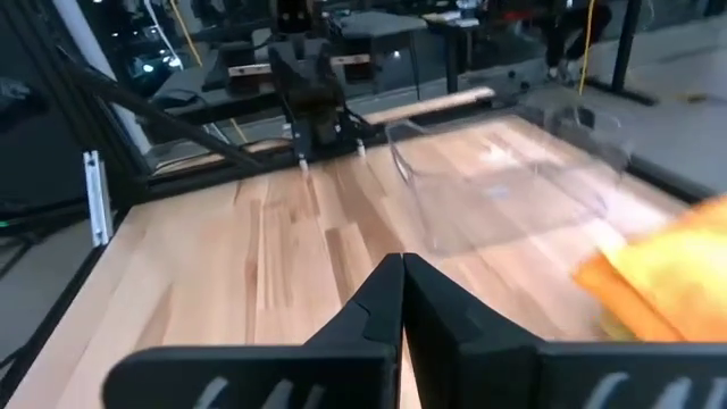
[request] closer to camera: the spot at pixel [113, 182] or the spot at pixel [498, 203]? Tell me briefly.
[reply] The spot at pixel [498, 203].
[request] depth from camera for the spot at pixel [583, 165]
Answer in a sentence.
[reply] The spot at pixel [583, 165] sits about 524 mm away.
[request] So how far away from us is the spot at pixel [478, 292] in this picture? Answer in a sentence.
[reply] Its depth is about 361 mm.
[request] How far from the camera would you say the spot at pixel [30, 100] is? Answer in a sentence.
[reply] The depth is 536 mm.
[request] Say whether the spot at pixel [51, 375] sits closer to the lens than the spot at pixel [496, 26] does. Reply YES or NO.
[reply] YES
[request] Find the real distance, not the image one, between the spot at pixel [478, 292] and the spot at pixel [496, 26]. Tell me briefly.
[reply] Somewhere around 2236 mm.
